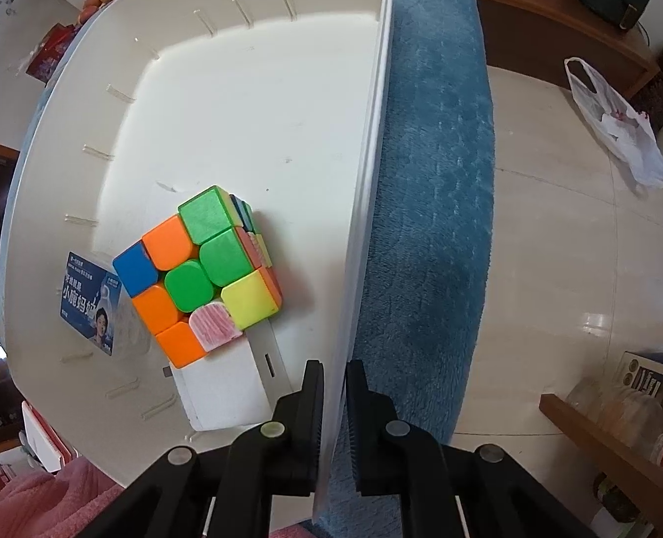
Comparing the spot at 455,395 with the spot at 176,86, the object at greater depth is the spot at 176,86.
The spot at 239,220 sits 121 mm from the camera.
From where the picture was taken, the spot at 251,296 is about 111 mm away.
